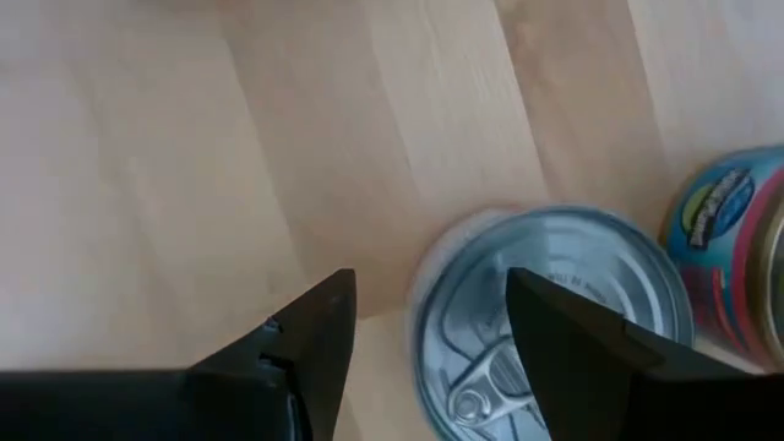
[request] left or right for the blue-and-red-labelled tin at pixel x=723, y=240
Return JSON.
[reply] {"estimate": "right"}
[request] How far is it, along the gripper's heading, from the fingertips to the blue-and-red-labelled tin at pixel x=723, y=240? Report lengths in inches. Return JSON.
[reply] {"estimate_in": 0.7}
